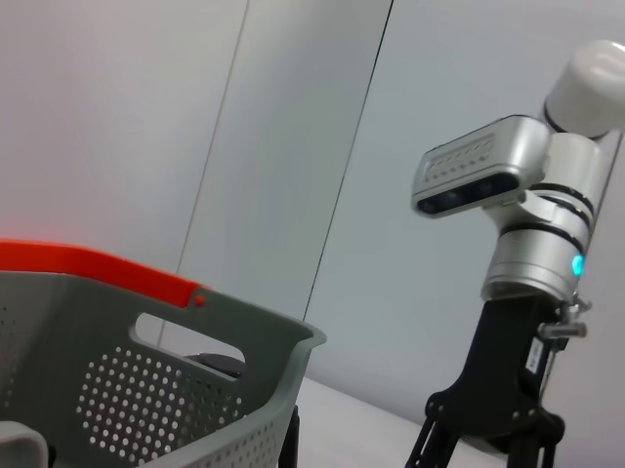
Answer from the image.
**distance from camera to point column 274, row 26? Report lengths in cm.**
71.3

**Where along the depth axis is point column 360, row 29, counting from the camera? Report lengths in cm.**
92.3

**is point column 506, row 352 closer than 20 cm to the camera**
no

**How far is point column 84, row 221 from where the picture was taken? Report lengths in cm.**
53.5

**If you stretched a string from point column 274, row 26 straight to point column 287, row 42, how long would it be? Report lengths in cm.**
4.1

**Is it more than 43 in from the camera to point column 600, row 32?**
no

